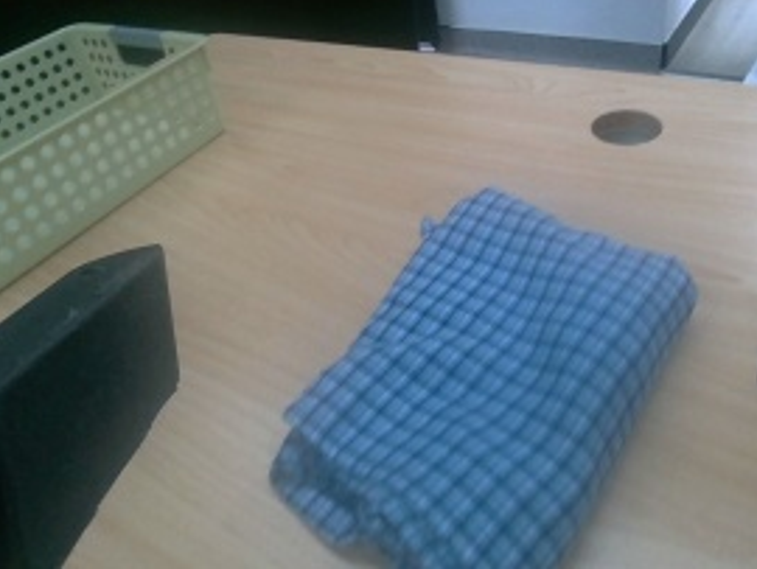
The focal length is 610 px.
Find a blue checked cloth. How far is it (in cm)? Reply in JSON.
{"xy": [464, 421], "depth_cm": 24.3}
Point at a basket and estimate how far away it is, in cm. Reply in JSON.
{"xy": [9, 186], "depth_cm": 40.0}
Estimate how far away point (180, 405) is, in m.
0.315
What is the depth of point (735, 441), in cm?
25.2
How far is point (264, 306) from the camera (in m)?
0.362
